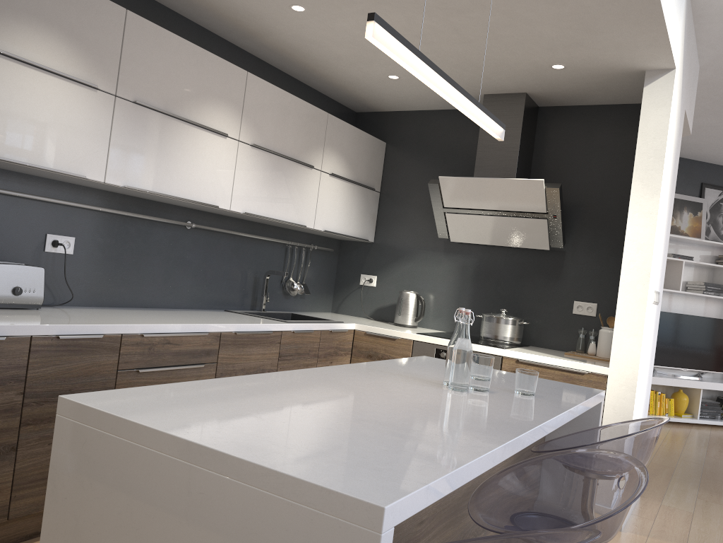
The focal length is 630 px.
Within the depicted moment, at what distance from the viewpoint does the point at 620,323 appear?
343 centimetres

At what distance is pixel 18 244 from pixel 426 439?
7.60 ft

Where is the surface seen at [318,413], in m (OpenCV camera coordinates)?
(-0.10, 0.33, 1.46)

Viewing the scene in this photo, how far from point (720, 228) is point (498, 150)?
182 inches

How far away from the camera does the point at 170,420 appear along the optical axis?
4.09 feet

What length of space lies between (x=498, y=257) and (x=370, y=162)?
1214 millimetres

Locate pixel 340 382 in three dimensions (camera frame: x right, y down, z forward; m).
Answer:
(-0.06, 0.34, 1.91)

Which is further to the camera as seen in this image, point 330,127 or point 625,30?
point 330,127

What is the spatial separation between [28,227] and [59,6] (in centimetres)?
98

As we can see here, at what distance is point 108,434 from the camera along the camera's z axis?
1.24 metres

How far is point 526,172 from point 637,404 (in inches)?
65.6

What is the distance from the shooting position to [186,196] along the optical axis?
3255mm

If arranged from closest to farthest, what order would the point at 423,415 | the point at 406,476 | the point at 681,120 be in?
the point at 406,476 → the point at 423,415 → the point at 681,120

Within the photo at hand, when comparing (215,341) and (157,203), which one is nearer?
(215,341)

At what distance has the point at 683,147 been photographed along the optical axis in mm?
6813

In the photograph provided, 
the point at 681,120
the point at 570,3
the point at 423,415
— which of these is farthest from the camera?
the point at 681,120

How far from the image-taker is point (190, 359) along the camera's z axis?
302 cm

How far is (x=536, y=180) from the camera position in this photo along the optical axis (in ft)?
12.8

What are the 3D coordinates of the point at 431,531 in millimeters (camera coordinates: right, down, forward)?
(181, 670, 1617)

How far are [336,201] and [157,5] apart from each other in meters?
1.70

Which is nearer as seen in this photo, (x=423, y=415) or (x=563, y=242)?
(x=423, y=415)

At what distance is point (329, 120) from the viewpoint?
14.0 feet

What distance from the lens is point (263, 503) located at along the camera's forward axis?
1.04m
